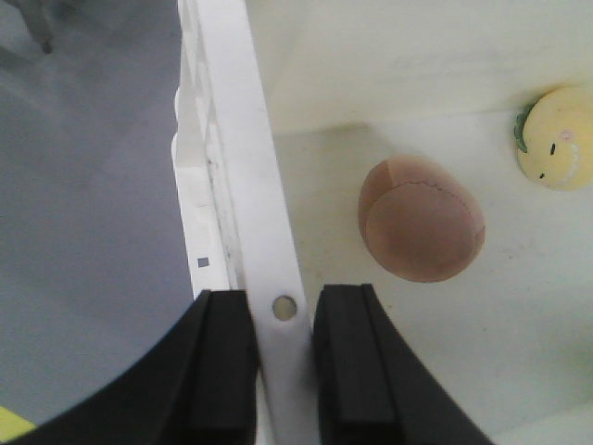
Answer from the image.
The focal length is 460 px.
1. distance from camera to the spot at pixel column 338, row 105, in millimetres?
347 mm, roughly.
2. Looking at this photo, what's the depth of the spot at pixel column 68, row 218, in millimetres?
The spot at pixel column 68, row 218 sits about 1076 mm away.
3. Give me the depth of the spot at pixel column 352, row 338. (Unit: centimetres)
9.0 cm or so.
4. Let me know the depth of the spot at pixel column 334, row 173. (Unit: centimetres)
37.7 cm, roughly.
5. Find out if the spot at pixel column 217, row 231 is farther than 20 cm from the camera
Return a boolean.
True
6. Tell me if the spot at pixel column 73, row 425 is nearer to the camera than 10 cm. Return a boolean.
True
